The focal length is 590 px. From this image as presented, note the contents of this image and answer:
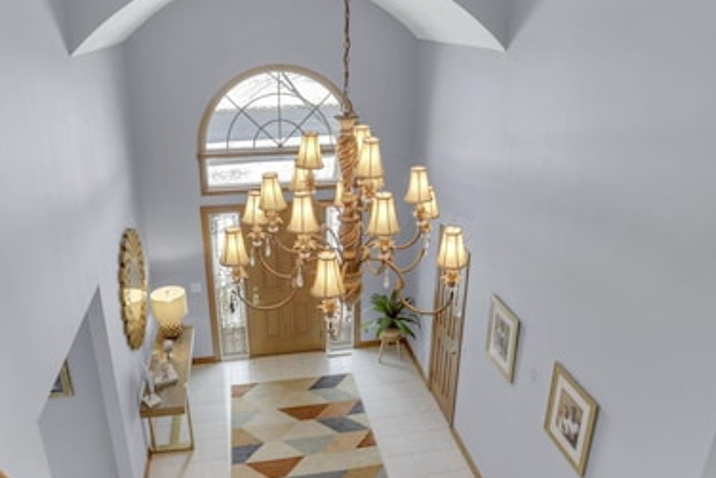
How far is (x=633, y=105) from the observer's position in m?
3.28

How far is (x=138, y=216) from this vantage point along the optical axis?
21.5ft

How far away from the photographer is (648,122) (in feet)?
10.4

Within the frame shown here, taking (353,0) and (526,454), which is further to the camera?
(353,0)

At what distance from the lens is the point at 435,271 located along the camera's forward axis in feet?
22.3

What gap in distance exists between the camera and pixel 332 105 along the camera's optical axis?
697 centimetres

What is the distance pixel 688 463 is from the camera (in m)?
3.02

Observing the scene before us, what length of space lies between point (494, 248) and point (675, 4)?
2.57 metres

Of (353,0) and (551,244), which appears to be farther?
(353,0)

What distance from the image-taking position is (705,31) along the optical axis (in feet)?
8.98

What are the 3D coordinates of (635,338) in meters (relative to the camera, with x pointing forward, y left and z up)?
(3.36, -1.56, -0.56)

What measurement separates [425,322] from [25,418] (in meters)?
4.94

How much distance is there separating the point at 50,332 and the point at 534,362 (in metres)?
3.29

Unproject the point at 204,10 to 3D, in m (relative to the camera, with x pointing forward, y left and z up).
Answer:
(6.25, 1.64, 2.45)

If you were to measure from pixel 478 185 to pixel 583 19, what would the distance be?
1.96 meters

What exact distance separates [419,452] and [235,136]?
407cm

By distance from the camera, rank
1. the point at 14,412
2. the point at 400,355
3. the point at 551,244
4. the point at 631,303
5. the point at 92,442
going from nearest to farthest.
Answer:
the point at 14,412 < the point at 631,303 < the point at 551,244 < the point at 92,442 < the point at 400,355

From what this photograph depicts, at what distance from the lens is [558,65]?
3.98 m

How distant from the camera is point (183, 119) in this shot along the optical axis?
6600 mm

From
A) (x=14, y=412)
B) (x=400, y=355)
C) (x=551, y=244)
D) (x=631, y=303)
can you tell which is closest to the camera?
(x=14, y=412)

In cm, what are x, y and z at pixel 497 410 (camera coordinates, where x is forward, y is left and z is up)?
(523, -123, -150)

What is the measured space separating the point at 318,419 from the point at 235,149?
325 cm
